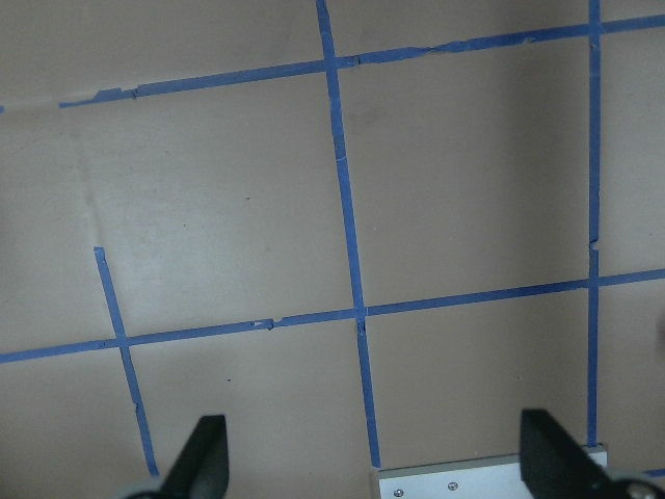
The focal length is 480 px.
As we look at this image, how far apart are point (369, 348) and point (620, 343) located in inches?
10.38

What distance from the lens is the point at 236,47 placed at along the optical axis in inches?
16.94

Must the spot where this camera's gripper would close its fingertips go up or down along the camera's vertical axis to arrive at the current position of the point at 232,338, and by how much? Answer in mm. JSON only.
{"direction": "down", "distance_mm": 34}

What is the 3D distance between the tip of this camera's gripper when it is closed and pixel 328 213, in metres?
0.32

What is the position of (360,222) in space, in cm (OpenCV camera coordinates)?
(2.5, -2.6, 47.1)

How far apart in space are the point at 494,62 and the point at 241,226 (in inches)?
10.95

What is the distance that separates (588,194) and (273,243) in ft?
1.01

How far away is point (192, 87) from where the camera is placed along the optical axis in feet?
1.44

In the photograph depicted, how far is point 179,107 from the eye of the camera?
442 millimetres

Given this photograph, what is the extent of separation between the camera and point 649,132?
17.80 inches

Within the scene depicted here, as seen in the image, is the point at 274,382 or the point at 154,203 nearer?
the point at 154,203

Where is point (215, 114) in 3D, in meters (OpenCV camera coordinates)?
(-0.109, -0.124, 0.444)

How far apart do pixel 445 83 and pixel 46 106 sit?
0.36 m

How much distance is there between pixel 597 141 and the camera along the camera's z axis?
45.4cm

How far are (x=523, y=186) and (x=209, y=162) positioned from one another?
300 millimetres

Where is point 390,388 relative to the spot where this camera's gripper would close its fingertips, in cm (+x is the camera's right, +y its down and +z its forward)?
(4.7, 9.0, 35.5)

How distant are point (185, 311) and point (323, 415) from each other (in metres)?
0.18

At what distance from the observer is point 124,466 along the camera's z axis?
0.54m

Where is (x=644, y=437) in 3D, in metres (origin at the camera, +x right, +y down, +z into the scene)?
(0.345, 0.209, 0.533)

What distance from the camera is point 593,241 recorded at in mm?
478

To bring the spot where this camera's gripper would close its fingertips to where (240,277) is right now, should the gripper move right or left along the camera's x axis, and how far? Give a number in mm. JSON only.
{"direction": "left", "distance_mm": 106}

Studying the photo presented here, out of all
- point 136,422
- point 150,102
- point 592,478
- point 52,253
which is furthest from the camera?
point 136,422

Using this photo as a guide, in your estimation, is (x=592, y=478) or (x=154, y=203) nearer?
(x=592, y=478)

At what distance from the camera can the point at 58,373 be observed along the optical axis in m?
0.51

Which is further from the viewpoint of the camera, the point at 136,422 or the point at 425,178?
the point at 136,422

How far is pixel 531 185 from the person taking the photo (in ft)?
1.52

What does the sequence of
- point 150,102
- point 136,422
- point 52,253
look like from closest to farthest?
point 150,102 < point 52,253 < point 136,422
